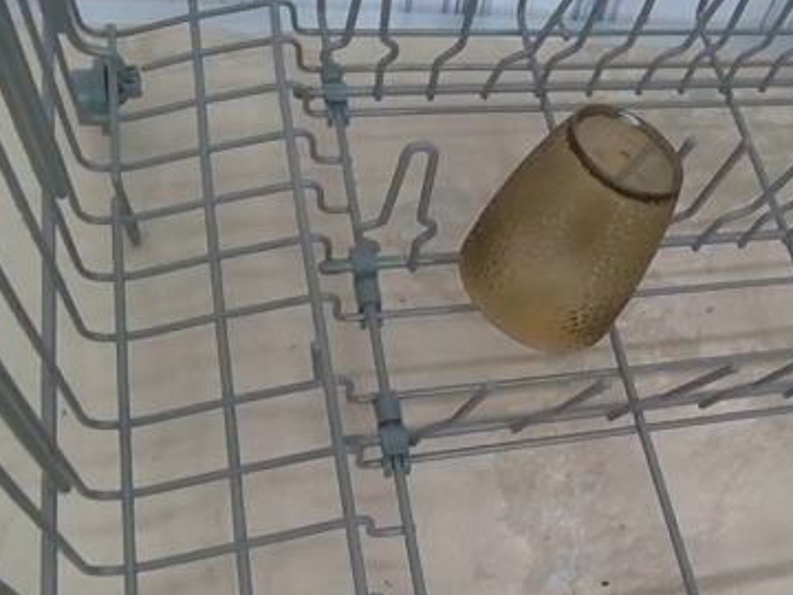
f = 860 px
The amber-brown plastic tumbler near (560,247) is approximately 6 cm in width.
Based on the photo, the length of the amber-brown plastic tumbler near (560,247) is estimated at 10 cm.
